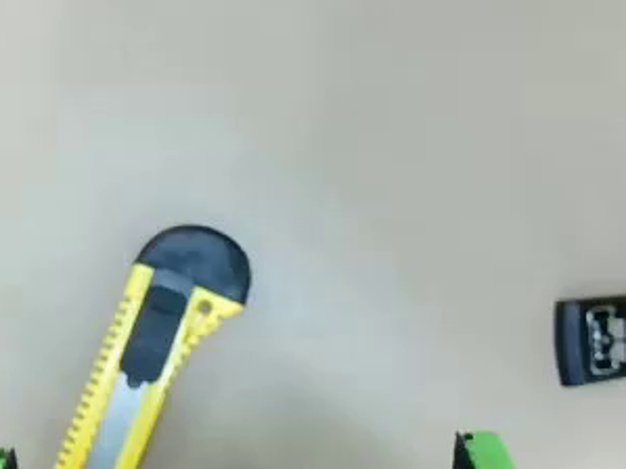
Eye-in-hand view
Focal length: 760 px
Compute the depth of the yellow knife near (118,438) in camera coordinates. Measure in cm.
That's 22.4cm.
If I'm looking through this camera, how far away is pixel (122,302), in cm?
About 22.8cm.
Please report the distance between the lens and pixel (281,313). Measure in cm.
25.1cm or so.
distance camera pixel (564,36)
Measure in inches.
11.8in.
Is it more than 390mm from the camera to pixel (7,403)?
no
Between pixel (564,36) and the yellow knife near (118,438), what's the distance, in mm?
Best guess: 233mm.
